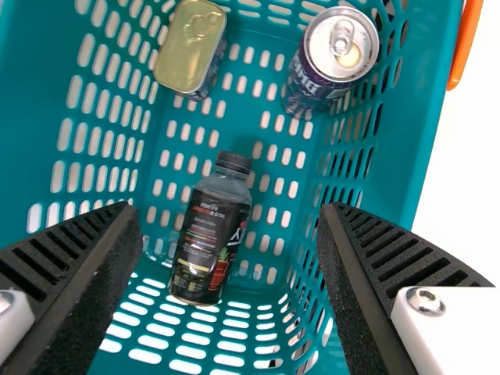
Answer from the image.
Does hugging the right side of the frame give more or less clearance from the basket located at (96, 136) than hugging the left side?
more
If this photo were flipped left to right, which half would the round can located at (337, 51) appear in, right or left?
left
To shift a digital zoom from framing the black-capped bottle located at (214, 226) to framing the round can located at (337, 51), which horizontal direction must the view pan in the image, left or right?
right
